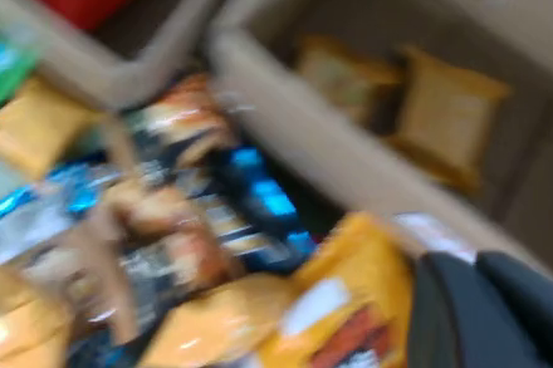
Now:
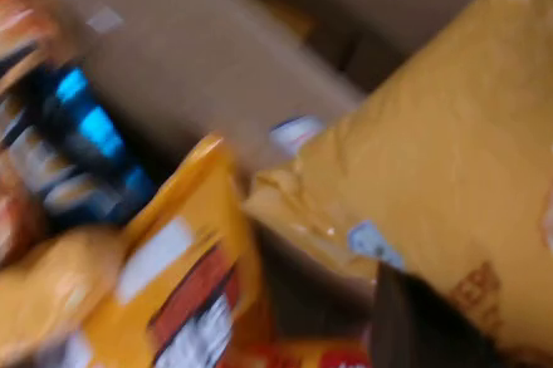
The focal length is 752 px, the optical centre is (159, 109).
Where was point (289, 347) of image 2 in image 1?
out of view
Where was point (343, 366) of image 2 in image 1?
out of view
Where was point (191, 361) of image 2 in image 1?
out of view
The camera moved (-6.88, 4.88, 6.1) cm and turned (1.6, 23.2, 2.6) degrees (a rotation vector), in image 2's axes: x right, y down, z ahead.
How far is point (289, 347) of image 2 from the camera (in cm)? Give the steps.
Same point in image 1: out of view, so can't triangulate
Estimated depth ≈ 35.2 cm
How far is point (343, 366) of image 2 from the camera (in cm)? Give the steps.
Same point in image 1: out of view, so can't triangulate
Estimated depth ≈ 35.9 cm
